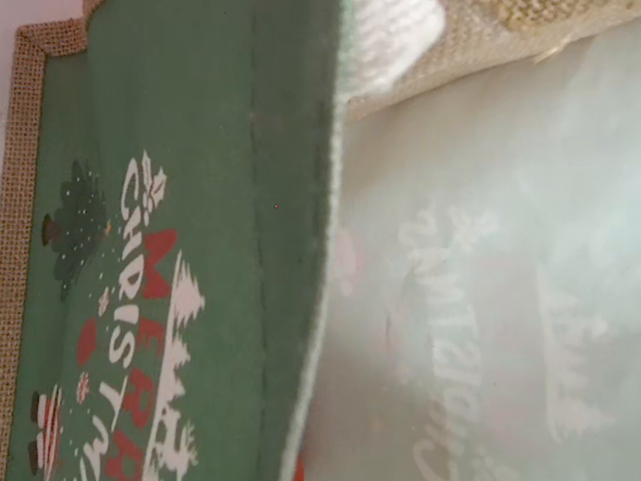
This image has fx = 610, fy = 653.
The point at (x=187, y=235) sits 11.9 centimetres from the camera.
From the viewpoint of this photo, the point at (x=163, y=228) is 12.9 centimetres away.
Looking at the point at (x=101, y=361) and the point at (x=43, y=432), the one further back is the point at (x=43, y=432).
